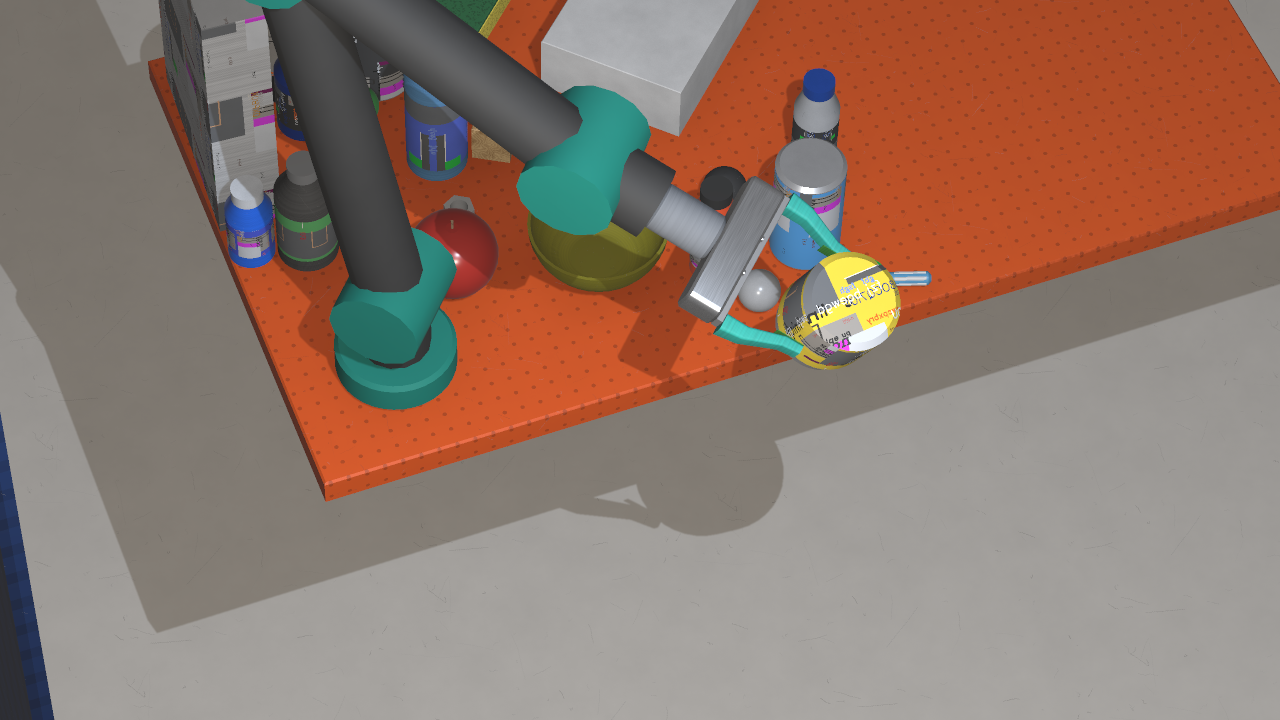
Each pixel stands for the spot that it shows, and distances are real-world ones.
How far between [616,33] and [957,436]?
37.59 inches

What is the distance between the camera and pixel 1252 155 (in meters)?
4.000

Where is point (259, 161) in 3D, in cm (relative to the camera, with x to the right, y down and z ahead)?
(-34.9, -18.2, 385.6)

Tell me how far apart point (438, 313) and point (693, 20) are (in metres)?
0.403

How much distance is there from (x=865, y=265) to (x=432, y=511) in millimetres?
1291

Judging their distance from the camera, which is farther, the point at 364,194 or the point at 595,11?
the point at 595,11

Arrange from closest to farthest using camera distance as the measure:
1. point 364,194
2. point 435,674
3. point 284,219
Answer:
1. point 364,194
2. point 284,219
3. point 435,674

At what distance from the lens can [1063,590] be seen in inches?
182.99

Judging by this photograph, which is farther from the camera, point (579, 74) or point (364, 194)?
point (579, 74)

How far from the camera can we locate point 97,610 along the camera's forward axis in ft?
15.108

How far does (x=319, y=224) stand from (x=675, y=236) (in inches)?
18.47

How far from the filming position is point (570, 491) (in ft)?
15.455

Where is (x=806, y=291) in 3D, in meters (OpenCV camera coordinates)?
(0.138, -0.057, 3.482)

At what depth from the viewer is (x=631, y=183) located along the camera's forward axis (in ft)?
11.417

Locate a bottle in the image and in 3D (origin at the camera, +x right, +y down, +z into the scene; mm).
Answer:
(302, 217), at (-307, -130, 3829)

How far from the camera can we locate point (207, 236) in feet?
16.109

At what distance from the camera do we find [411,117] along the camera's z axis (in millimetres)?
3899

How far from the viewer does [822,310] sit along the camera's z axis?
11.410 feet
